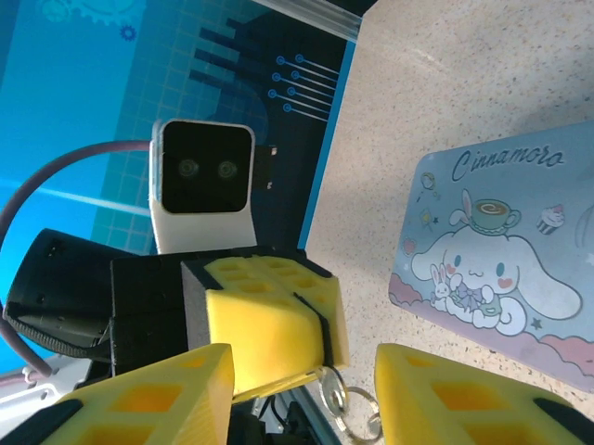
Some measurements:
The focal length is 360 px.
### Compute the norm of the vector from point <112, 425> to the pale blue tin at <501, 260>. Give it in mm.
They're about 214mm apart.

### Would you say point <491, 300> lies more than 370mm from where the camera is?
no

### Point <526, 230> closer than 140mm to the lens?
no

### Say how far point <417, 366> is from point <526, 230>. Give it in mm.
It's about 163mm.

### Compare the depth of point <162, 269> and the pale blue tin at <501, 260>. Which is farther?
It would be the pale blue tin at <501, 260>.

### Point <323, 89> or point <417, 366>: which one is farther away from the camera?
Point <323, 89> is more distant.

